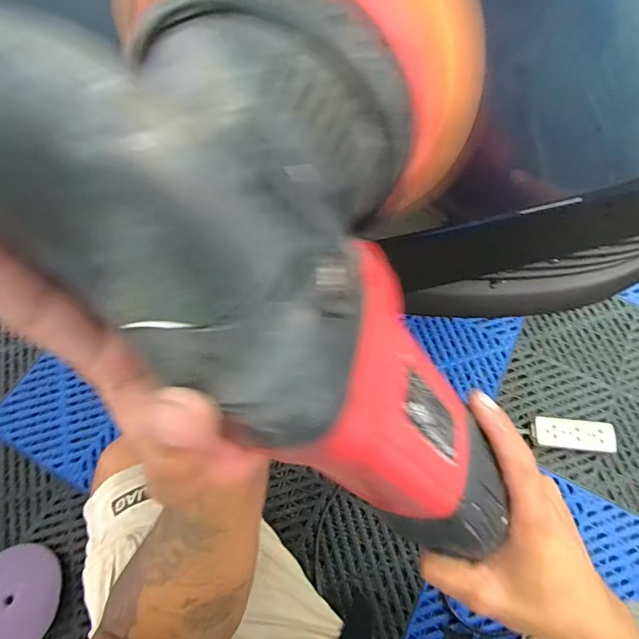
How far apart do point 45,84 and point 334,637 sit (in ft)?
1.741

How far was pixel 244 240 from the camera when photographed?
11.0 centimetres

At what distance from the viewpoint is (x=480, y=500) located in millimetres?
217

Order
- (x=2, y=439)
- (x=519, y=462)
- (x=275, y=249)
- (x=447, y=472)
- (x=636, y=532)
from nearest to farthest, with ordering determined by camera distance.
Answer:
(x=275, y=249) → (x=447, y=472) → (x=519, y=462) → (x=636, y=532) → (x=2, y=439)

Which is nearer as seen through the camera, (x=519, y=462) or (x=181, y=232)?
(x=181, y=232)

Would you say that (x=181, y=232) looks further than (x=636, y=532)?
No

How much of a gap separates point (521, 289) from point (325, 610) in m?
0.407

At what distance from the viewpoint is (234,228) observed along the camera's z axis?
0.355 ft

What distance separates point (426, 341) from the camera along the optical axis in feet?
2.834

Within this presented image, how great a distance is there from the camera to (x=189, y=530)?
0.256 meters

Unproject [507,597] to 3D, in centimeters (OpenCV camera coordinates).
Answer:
(10.4, 15.2, 24.2)

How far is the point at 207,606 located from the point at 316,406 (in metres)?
0.238

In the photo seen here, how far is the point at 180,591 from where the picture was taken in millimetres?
283

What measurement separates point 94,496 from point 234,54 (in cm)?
51.9

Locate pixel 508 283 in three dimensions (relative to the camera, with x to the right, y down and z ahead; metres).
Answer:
(0.160, -0.031, 0.369)

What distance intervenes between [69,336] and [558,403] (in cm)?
85.6

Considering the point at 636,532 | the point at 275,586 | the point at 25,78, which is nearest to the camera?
the point at 25,78

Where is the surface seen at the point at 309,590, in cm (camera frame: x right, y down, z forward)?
(-1.1, 30.6, 50.8)

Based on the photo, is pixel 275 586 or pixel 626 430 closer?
pixel 275 586

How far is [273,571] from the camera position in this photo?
490 mm

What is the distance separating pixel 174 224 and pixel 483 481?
0.193 meters

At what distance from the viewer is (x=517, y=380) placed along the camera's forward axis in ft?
2.724

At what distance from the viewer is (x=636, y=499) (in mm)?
744
